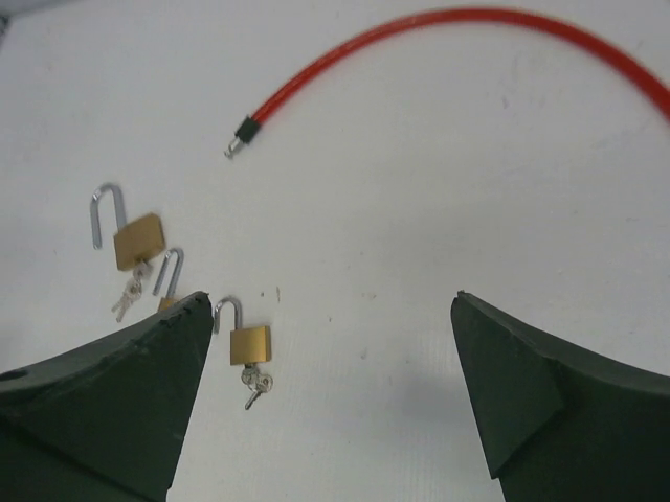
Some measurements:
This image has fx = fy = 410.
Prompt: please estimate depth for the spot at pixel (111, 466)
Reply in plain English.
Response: In this image, the depth of the spot at pixel (111, 466) is roughly 8.3 cm.

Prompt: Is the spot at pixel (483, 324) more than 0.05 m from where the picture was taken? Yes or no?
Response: Yes.

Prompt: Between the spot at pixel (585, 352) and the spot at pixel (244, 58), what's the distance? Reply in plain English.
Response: The real-world distance between the spot at pixel (585, 352) and the spot at pixel (244, 58) is approximately 49.8 cm.

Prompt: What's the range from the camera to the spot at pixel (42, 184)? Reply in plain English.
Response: The range from the camera to the spot at pixel (42, 184) is 54.6 cm.

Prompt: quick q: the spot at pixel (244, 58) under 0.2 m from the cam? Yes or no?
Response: No.

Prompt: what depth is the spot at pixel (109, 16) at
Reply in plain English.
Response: Seen from the camera, the spot at pixel (109, 16) lies at a depth of 61.5 cm.

